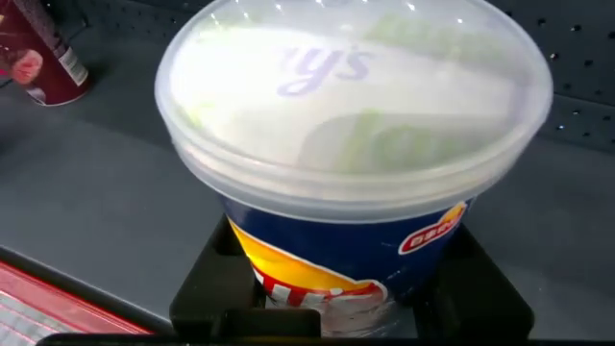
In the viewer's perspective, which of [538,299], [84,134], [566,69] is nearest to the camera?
[538,299]

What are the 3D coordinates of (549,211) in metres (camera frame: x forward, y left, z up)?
(0.281, -0.213, -0.035)

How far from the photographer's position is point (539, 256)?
0.257 m

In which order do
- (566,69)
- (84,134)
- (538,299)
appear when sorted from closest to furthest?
(538,299), (566,69), (84,134)

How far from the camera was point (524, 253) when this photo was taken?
257 millimetres

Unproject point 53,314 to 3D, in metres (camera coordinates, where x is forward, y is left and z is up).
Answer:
(0.235, 0.190, -0.106)

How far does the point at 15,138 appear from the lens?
0.320 metres

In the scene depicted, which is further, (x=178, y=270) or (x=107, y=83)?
(x=107, y=83)

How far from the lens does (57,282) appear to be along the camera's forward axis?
0.244 m

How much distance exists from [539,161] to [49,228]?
451mm

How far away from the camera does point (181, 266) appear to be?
245mm

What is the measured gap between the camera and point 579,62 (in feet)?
0.887

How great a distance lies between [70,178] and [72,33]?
0.823ft

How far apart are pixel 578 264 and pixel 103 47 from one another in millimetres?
560

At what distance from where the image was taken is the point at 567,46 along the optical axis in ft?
0.868

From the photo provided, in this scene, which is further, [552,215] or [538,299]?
[552,215]

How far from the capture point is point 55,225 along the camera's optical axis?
264mm

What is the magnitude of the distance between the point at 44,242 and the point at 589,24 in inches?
18.35

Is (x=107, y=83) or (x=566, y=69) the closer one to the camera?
(x=566, y=69)

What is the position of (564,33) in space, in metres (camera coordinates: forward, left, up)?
(0.258, -0.208, 0.114)

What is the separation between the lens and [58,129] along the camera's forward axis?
329 millimetres

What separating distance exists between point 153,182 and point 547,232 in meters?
0.350

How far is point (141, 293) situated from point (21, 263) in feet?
0.354
